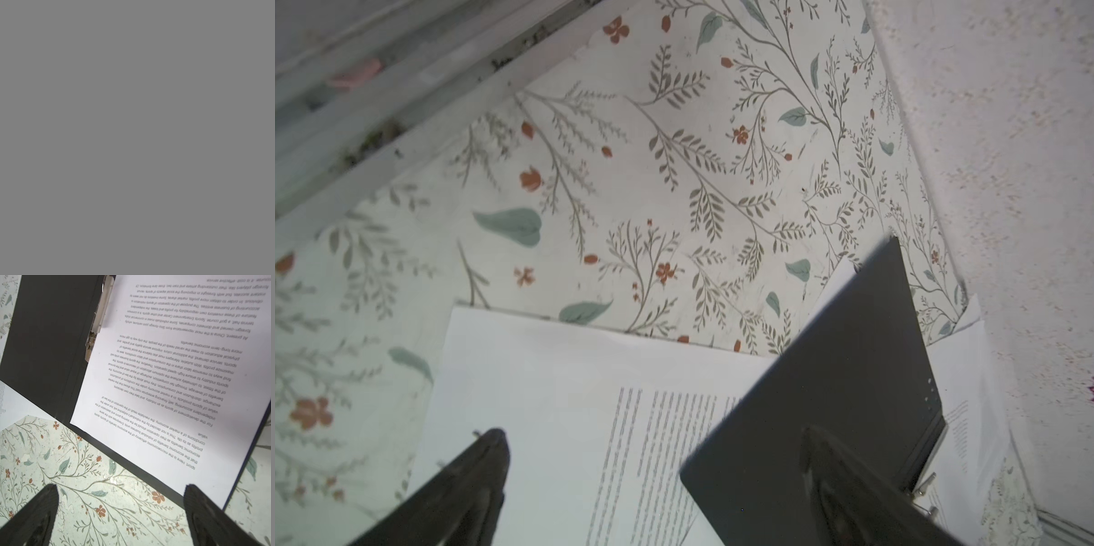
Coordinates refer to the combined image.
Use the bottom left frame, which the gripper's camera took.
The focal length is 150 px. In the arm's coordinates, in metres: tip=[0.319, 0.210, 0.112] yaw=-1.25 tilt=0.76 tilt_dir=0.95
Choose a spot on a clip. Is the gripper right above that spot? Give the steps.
Clip: at (98, 317)
Going straight down, the gripper lands at: (159, 463)
Gap right in the image: about -0.069 m
Gap up in the image: about 0.178 m
Image right, in the arm's axes = (cos(yaw), sin(yaw)) = (cos(-1.25), sin(-1.25)) = (0.315, -0.949)
Image up, in the arm's axes = (-sin(yaw), cos(yaw)) = (0.949, 0.315)
Move = gap right * image right + gap up * image up = -0.069 * (0.315, -0.949) + 0.178 * (0.949, 0.315) = (0.147, 0.122) m
Goal = tip + move = (0.319, 0.210) + (0.147, 0.122) = (0.466, 0.332) m
Length of the move = sqrt(0.147^2 + 0.122^2) = 0.191 m
Lined up (within 0.02 m)? 0.191 >= 0.02, so no
